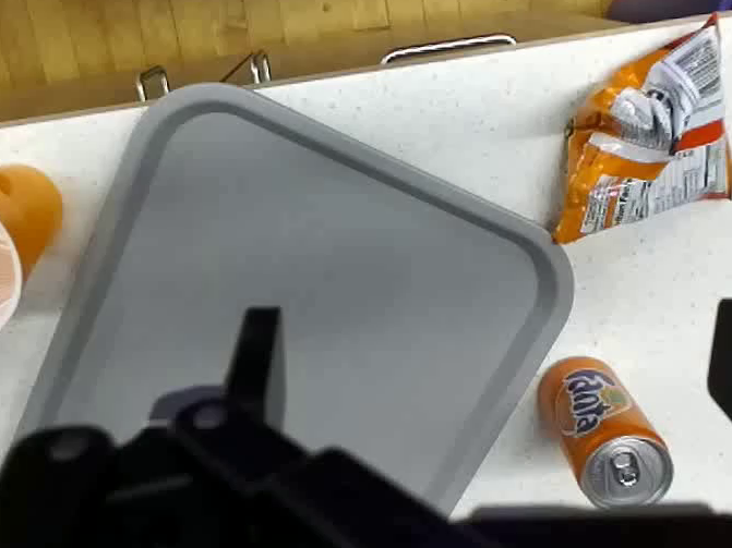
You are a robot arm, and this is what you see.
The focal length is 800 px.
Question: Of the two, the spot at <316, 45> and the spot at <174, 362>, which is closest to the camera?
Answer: The spot at <174, 362>

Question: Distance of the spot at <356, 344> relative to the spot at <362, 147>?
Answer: 5.6in

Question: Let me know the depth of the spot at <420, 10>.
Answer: 51.1in

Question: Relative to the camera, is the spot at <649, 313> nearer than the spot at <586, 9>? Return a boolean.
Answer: True

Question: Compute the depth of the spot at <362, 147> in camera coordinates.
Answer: 19.2in

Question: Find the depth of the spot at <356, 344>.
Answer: 21.7in

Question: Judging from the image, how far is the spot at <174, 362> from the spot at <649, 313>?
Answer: 13.0in

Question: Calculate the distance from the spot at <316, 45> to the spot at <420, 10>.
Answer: 7.1in

